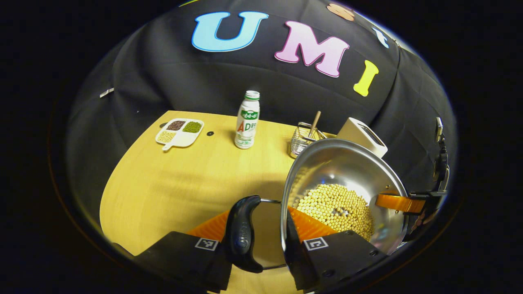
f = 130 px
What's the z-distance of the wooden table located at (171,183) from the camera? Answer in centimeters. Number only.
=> 27.1
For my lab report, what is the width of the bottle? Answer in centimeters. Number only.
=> 5.8
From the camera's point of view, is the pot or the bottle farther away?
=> bottle
